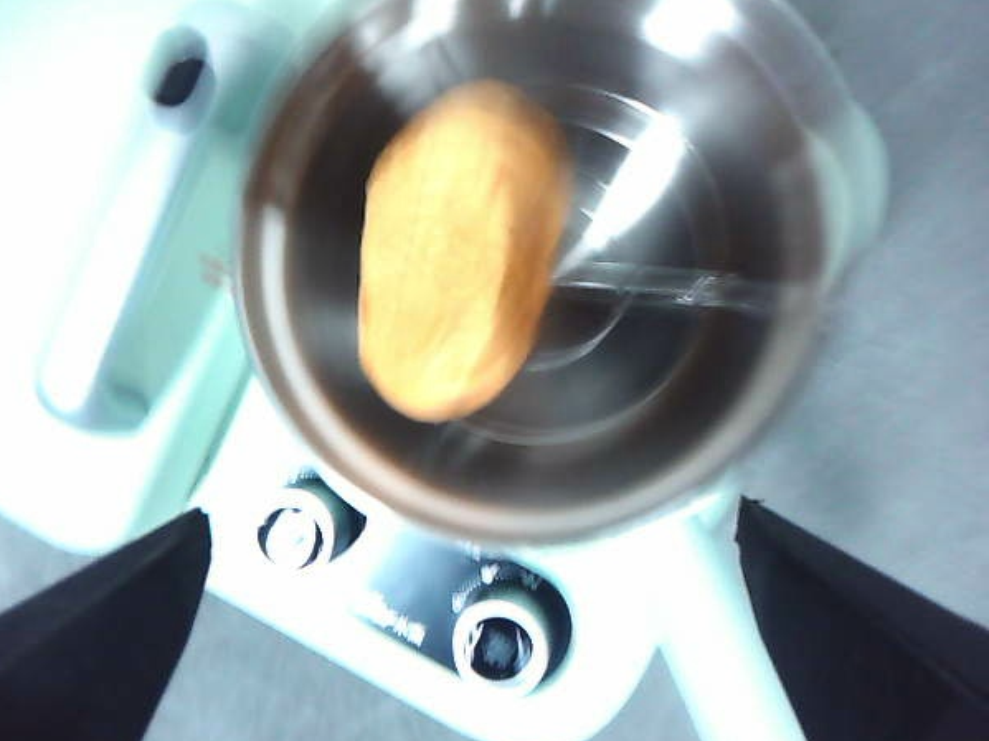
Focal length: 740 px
The sideways correction needed to align the end effector with the pot at column 758, row 372 is 70 millimeters to the right.
The left/right gap between the gripper fingers and the orange-brown potato at column 461, row 253 measures 4 millimeters to the left.
The remaining forward travel before the fingers are even with the orange-brown potato at column 461, row 253 is 86 millimeters.
Looking down the gripper's axis, the fingertips are behind the pot at column 758, row 372 by 67 millimeters.
